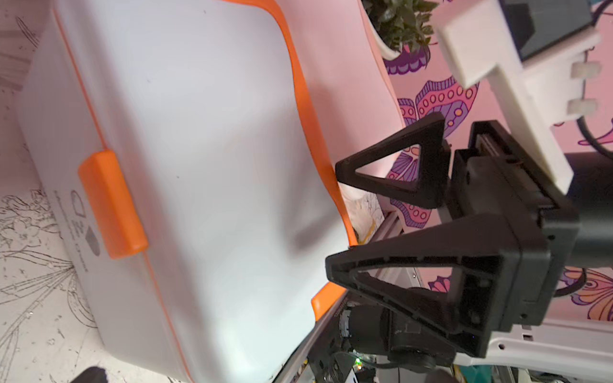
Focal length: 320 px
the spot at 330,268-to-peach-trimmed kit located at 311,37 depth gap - 10 cm
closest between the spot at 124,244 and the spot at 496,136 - The spot at 124,244
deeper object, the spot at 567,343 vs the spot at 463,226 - The spot at 567,343
